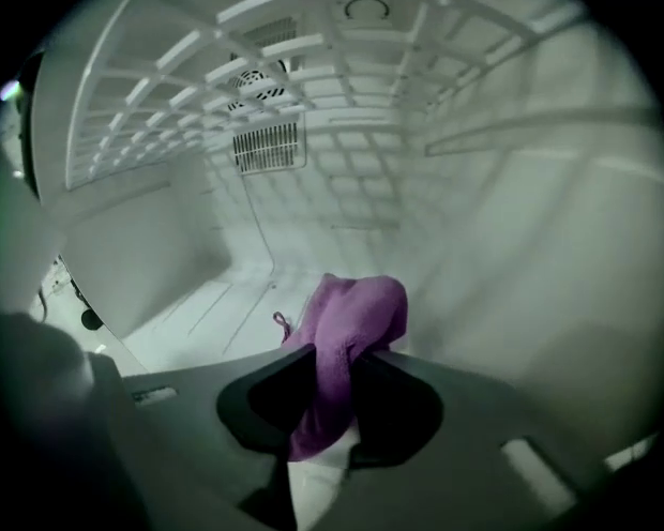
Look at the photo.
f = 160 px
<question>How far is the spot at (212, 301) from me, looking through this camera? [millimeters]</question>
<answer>214 mm</answer>
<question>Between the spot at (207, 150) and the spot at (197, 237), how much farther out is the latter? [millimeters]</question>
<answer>76 mm</answer>
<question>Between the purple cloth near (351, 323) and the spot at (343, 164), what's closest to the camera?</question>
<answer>the purple cloth near (351, 323)</answer>
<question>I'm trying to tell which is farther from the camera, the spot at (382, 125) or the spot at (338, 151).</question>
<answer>the spot at (338, 151)</answer>
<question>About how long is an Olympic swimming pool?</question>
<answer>An Olympic swimming pool is 50 metres long.</answer>
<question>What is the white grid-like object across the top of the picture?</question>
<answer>A wire rack or shelf</answer>
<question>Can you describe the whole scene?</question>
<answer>A gripper with dark fingertips is holding a purple cloth inside a white, box-like compartment. A white grid rack stretches overhead, and vents can be seen on the back wall. The wide-angle view darkens at the corners.</answer>
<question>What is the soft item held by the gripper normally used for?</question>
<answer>Wiping and cleaning surfaces</answer>
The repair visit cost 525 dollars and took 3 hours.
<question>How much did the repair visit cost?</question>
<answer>The repair visit cost 525 dollars.</answer>
